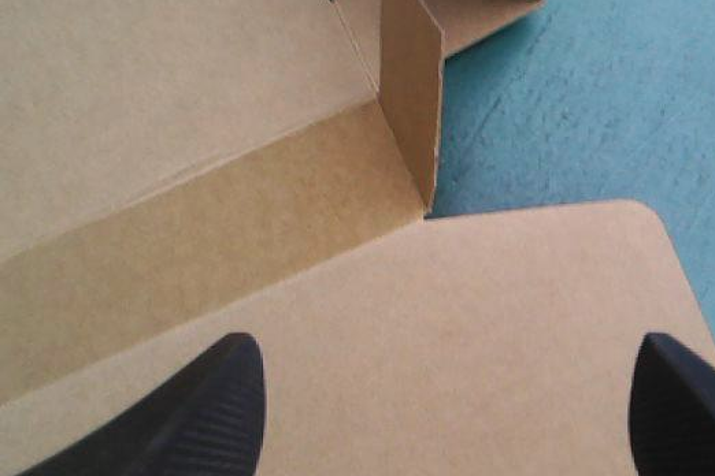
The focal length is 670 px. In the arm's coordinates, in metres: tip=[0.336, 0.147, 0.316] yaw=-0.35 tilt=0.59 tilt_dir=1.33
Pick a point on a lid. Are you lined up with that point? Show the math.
Lid: pixel (452, 318)
Spot straight below the gripper: (467, 366)
Error right in the image ≈ -0.008 m
Error up in the image ≈ 0.025 m
Image right, in the arm's axes = (cos(yaw), sin(yaw)) = (cos(-0.35), sin(-0.35)) = (0.939, -0.343)
Image up, in the arm's axes = (-sin(yaw), cos(yaw)) = (0.343, 0.939)
Move = error right × image right + error up × image up = -0.008 × (0.939, -0.343) + 0.025 × (0.343, 0.939) = (0.001, 0.026) m
Goal = tip + move = (0.336, 0.147) + (0.001, 0.026) = (0.337, 0.173) m
Length of the move = √(0.001² + 0.026²) = 0.026 m
Lined up (within 0.02 m)? 0.026 ≥ 0.02, so no
